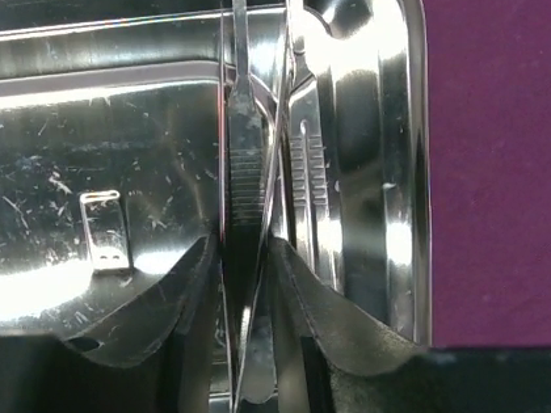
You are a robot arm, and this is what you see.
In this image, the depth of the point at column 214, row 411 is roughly 6.7in.
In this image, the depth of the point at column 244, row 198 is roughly 5.8in.
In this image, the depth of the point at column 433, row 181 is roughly 6.2in.
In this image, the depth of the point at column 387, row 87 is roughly 5.7in.
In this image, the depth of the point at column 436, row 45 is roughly 5.8in.
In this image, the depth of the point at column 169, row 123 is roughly 5.7in.
